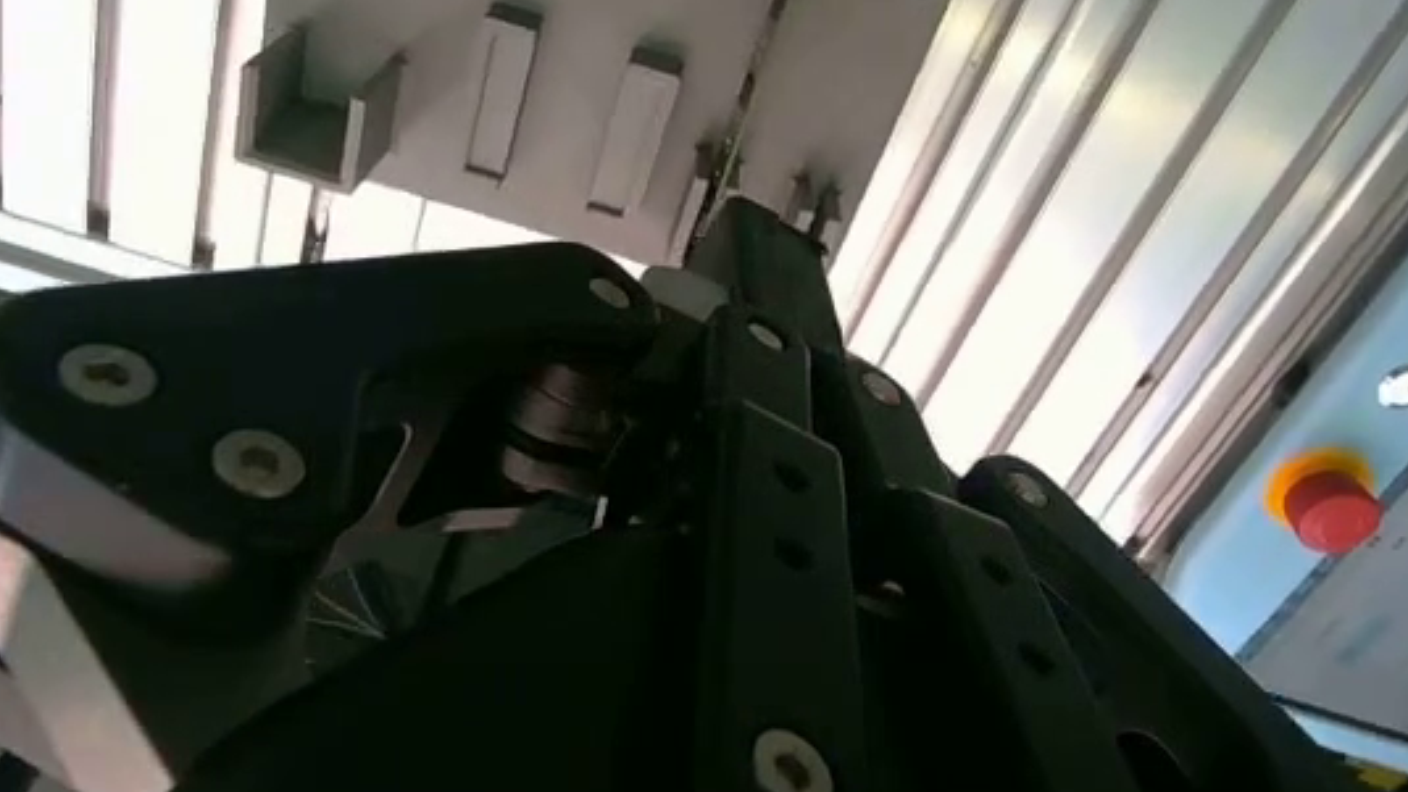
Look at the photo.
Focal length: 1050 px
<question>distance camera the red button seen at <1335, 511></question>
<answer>363mm.</answer>
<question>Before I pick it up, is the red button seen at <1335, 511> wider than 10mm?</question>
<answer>Yep.</answer>
